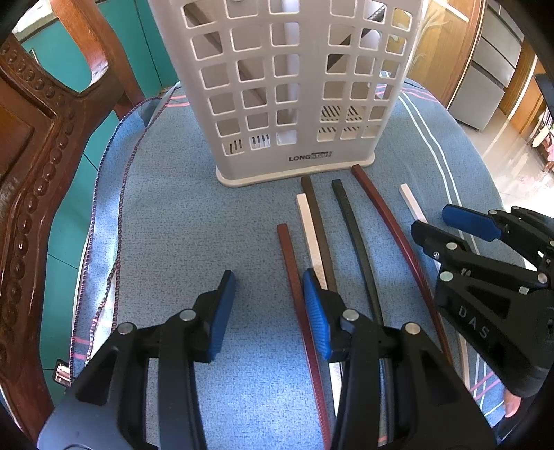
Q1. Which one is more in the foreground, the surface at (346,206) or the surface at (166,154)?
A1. The surface at (346,206).

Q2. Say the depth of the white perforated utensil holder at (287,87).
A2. 9.5 cm.

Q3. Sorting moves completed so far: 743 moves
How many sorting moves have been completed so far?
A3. So far, 743 sorting moves have been completed.

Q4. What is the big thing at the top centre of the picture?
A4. It is a white plastic basket with rows of rectangular holes in its sides.

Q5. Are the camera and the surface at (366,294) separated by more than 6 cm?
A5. Yes.

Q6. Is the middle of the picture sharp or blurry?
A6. The middle of the picture looks sharp and is evenly lit.

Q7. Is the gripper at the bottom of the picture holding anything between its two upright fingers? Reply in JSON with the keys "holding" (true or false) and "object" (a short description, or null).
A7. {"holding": false, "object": null}

